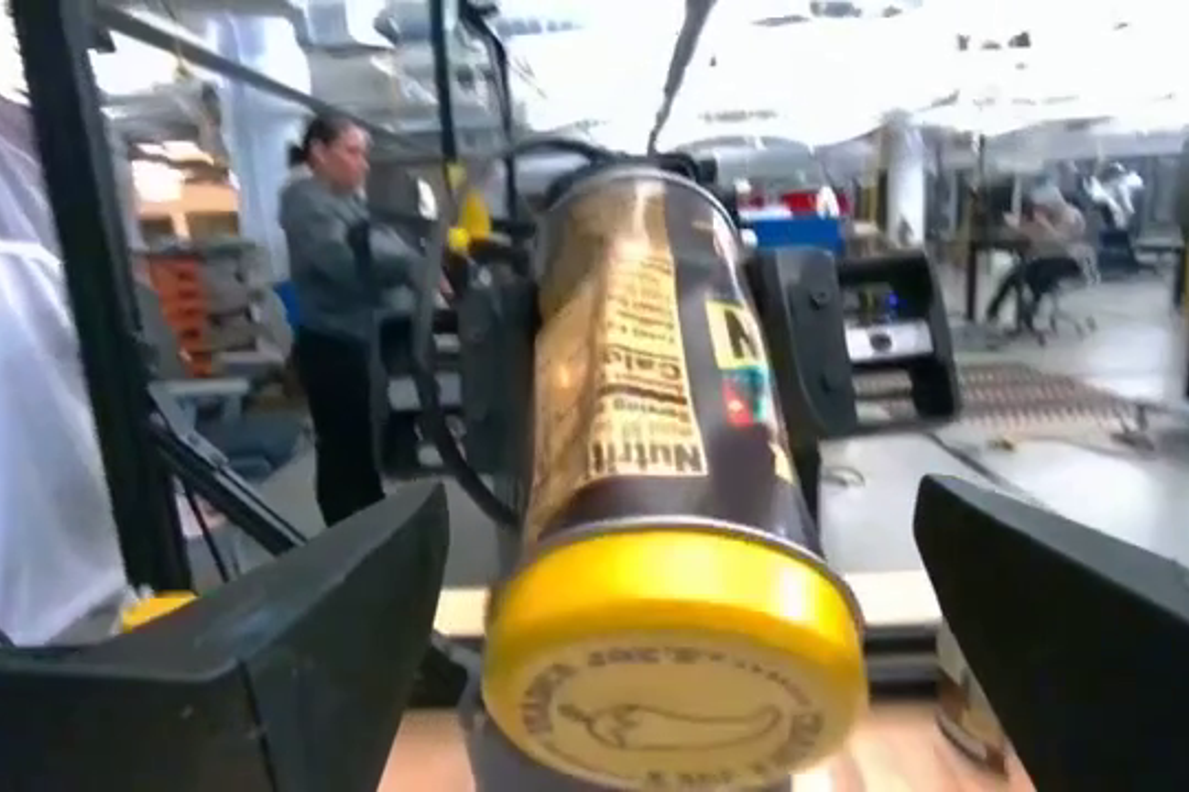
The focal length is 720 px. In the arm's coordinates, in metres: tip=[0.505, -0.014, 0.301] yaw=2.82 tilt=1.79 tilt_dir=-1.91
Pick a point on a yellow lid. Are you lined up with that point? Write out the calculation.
Yellow lid: at (670, 634)
Going straight down, the gripper lands at: (672, 511)
Error right in the image ≈ -0.003 m
Error up in the image ≈ -0.033 m
Image right, in the arm's axes = (cos(yaw), sin(yaw)) = (cos(2.82), sin(2.82)) = (-0.949, 0.316)
Image up, in the arm's axes = (-sin(yaw), cos(yaw)) = (-0.316, -0.949)
Move = error right * image right + error up * image up = -0.003 * (-0.949, 0.316) + (-0.033) * (-0.316, -0.949) = (0.013, 0.030) m
New position = tip + move = (0.505, -0.014) + (0.013, 0.030) = (0.518, 0.016) m
Distance to move = sqrt(0.013^2 + 0.030^2) = 0.033 m
Lined up (within 0.02 m)? 0.033 >= 0.02, so no
